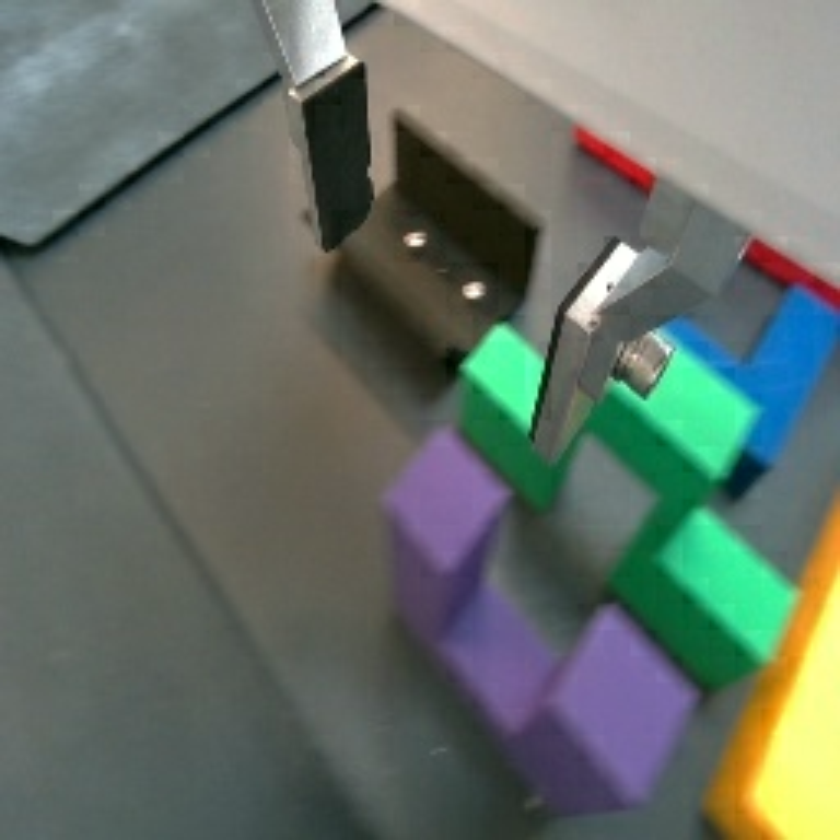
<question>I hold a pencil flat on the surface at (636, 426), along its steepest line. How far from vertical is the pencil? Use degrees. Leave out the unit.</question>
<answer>0</answer>
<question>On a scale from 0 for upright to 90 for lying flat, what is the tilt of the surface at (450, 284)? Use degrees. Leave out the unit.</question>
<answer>90</answer>
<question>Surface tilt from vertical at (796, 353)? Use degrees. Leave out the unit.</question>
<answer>90</answer>
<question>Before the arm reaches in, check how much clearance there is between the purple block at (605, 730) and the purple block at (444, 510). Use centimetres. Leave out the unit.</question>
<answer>3.6</answer>
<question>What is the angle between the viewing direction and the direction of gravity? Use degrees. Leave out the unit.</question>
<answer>31</answer>
